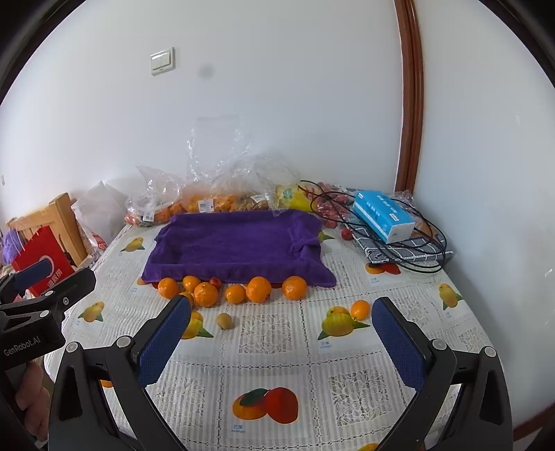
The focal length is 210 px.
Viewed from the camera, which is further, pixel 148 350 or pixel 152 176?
pixel 152 176

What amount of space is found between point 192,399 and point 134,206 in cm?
54.6

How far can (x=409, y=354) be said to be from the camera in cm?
6.5

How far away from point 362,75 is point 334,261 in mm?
573

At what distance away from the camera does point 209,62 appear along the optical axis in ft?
1.500

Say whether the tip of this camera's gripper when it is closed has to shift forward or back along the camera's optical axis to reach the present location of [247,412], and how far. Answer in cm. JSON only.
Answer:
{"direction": "forward", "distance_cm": 6.8}

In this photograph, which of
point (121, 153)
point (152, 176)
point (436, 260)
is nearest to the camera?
point (436, 260)

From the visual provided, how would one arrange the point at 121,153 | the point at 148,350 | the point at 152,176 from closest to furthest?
the point at 148,350 → the point at 152,176 → the point at 121,153

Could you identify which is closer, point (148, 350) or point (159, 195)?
point (148, 350)

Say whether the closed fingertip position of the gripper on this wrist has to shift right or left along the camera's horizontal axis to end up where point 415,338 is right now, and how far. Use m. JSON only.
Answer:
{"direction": "right", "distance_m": 0.053}

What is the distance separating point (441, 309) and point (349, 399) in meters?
0.240

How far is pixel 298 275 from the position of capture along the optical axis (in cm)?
38.1

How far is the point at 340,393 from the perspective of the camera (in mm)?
214

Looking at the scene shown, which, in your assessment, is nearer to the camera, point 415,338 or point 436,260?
point 415,338

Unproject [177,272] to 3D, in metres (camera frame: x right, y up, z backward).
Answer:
(-0.202, -0.070, -0.377)

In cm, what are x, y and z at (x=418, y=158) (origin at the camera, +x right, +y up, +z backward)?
(46.0, 26.2, -57.5)

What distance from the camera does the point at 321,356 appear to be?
0.262 meters

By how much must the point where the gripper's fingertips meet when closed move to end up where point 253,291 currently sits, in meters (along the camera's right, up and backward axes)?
(-0.047, -0.053, -0.207)

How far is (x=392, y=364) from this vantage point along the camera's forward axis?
9.30 inches

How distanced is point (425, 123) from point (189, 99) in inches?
29.49

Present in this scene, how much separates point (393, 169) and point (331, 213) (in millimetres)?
355

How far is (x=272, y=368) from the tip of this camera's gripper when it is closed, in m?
0.188

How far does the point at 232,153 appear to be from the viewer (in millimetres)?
492

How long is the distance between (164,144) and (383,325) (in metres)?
0.761

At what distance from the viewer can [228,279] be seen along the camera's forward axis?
385mm

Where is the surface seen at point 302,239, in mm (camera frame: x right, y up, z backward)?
(43, -6, -436)

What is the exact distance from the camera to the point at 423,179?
57.2cm
